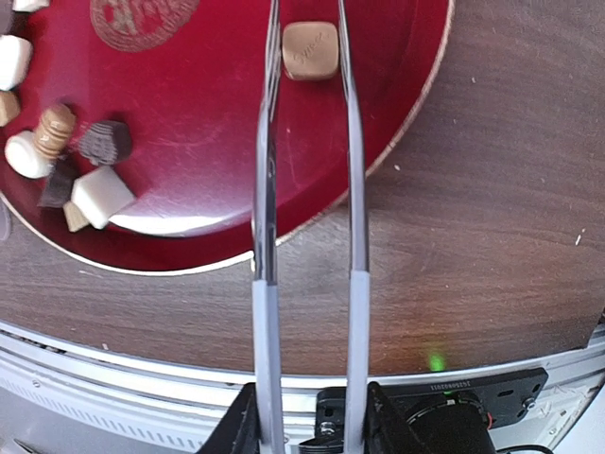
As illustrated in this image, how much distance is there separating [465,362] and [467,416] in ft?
0.135

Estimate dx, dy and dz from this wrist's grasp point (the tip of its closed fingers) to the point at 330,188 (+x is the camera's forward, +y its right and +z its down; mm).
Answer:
(52, 9, -71)

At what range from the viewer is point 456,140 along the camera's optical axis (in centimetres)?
15.1

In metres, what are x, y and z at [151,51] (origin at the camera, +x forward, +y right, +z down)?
(0.135, -0.080, -0.089)

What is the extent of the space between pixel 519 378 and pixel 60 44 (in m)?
0.403

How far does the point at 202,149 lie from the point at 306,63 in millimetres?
67

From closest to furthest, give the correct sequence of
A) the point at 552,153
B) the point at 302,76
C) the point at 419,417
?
the point at 302,76 < the point at 552,153 < the point at 419,417

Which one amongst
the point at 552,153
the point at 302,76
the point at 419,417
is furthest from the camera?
the point at 419,417

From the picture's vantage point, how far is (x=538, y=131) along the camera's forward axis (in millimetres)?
146

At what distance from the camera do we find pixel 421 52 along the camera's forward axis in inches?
4.78

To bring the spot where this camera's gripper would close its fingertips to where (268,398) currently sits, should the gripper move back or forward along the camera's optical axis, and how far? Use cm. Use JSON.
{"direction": "back", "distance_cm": 1.8}

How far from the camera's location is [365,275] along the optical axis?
86 mm

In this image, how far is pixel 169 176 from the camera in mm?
159

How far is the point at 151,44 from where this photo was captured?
0.134m

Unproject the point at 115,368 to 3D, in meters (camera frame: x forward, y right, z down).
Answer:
(0.219, -0.161, 0.121)

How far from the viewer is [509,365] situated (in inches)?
8.06

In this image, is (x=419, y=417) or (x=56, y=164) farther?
(x=419, y=417)

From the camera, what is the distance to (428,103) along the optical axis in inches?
5.73

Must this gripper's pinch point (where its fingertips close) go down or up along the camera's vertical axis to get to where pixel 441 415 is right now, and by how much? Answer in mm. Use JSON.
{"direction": "down", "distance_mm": 80}

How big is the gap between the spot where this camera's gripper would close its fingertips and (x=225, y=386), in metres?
0.155

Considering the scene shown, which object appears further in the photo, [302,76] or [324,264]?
[324,264]

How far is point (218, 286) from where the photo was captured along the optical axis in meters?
0.184

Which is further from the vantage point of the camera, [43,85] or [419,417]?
[419,417]

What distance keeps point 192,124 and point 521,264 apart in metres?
0.211

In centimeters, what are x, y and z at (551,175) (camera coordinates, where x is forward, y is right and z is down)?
(15.4, 14.8, -3.0)

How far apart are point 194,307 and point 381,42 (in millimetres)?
185

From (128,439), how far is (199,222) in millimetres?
280
